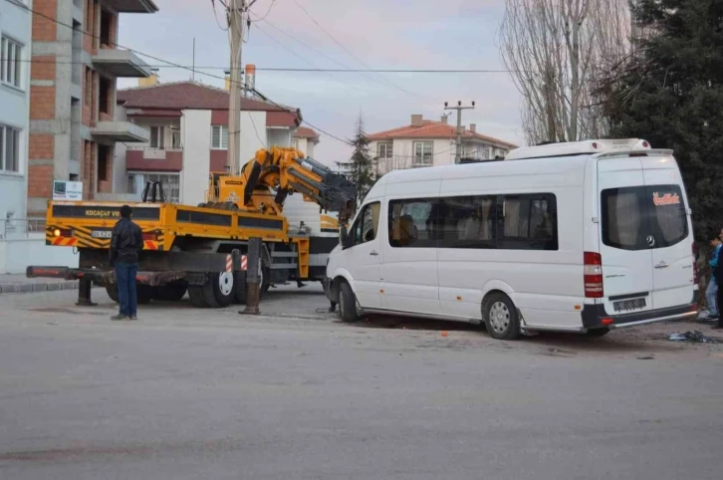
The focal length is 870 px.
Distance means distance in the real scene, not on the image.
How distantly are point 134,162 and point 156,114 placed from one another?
327 cm

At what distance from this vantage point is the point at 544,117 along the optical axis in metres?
25.4

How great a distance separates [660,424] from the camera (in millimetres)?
7312

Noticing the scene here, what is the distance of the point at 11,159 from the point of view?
32312 mm

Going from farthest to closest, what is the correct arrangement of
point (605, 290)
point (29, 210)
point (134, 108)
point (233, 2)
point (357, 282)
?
point (134, 108) > point (29, 210) > point (233, 2) > point (357, 282) > point (605, 290)

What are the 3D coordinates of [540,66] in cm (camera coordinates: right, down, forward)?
(522, -507, 2528)

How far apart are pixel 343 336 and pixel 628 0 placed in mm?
10566

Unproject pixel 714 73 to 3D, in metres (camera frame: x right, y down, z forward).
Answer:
(6.56, -3.10, 16.09)

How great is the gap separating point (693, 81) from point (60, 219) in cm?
1204

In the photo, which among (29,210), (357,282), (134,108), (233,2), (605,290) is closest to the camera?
(605,290)

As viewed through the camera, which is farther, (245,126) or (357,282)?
(245,126)

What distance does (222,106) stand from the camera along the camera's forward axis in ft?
160

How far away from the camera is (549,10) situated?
25141 millimetres

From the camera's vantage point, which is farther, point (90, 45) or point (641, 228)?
point (90, 45)

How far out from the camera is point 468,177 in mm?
13062

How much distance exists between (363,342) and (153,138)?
40.6 m

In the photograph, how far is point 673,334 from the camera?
523 inches

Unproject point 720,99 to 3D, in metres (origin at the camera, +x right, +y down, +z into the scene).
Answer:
(6.31, -2.48, 15.22)

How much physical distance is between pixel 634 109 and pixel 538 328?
609cm

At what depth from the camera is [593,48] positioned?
2481cm

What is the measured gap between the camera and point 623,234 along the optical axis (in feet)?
37.3

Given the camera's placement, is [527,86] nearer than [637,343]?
No

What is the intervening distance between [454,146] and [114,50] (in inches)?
1772
